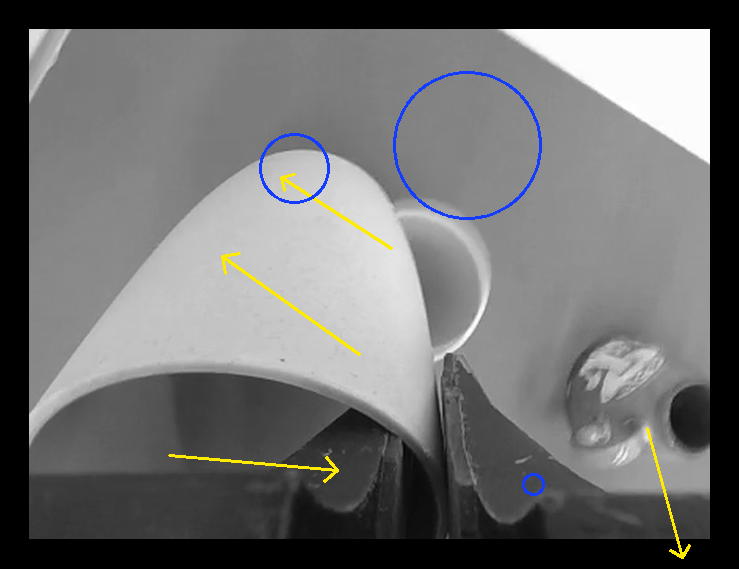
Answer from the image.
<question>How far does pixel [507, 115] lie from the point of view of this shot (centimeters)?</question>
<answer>43.5</answer>
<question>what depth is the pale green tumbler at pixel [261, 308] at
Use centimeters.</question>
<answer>10.4</answer>
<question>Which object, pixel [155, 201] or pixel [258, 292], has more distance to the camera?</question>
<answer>pixel [155, 201]</answer>
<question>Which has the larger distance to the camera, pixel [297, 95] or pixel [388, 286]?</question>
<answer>pixel [297, 95]</answer>
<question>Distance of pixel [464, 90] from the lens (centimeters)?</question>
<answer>42.8</answer>
